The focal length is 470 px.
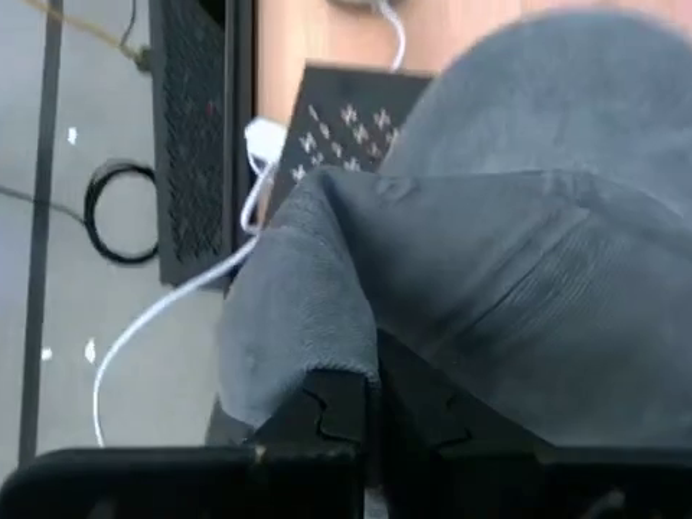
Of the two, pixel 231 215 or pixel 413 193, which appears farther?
pixel 231 215

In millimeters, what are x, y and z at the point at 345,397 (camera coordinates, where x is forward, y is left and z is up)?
(72, 0, -21)

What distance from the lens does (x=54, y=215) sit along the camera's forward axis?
1.455 meters

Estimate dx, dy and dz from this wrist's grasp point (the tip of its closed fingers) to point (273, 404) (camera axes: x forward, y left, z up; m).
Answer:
(-0.027, 0.017, -0.006)

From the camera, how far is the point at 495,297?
0.427ft

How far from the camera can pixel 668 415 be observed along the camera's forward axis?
0.138 meters

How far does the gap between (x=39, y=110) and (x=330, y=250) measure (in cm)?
185.5

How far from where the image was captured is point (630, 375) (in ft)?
0.449

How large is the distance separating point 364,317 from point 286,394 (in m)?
0.023

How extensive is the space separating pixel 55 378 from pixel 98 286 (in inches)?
12.58

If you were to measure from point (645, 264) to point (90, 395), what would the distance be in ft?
5.006

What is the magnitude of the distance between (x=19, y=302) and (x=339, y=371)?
1.734 meters

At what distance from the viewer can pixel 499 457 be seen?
0.043m

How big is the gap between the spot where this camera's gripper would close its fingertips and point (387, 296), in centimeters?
2.5

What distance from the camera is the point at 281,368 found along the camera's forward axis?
86mm

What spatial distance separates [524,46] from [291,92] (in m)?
0.250

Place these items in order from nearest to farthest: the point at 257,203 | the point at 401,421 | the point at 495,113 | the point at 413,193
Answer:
the point at 401,421 < the point at 413,193 < the point at 495,113 < the point at 257,203

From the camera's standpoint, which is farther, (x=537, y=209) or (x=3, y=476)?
(x=3, y=476)

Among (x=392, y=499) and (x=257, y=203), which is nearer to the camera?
(x=392, y=499)

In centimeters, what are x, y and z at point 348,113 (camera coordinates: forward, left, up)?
(21.9, -0.1, 6.8)

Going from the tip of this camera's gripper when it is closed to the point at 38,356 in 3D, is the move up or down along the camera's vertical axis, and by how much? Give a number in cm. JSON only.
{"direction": "down", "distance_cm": 28.7}

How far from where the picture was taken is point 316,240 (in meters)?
0.104

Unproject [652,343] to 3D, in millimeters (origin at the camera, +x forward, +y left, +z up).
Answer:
(136, -86, -24)

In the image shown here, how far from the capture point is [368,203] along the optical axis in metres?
0.122

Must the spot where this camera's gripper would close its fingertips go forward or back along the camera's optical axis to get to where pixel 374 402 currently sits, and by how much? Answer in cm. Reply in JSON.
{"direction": "back", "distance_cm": 2.3}

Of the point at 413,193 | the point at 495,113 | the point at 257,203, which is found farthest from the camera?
the point at 257,203

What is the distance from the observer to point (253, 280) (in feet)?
0.331
